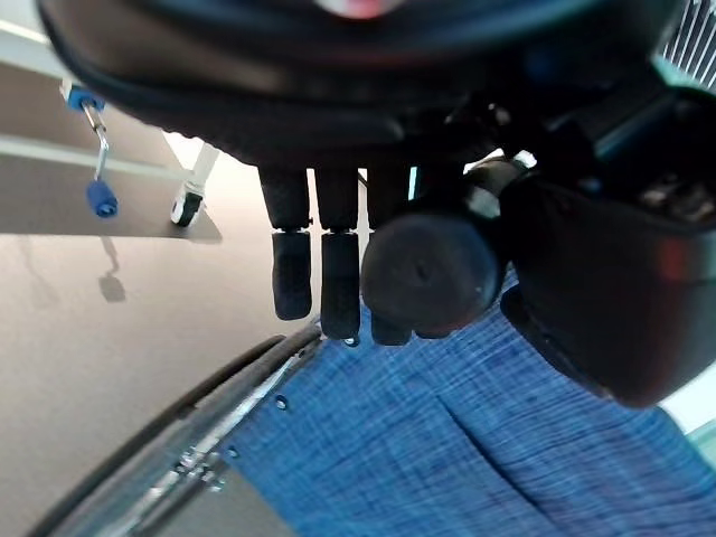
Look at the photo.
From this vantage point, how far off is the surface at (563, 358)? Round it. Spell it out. Eight centimetres.
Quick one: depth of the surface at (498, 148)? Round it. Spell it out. Seven centimetres.
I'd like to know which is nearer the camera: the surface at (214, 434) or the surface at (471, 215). The surface at (471, 215).
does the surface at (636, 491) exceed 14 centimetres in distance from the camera Yes.
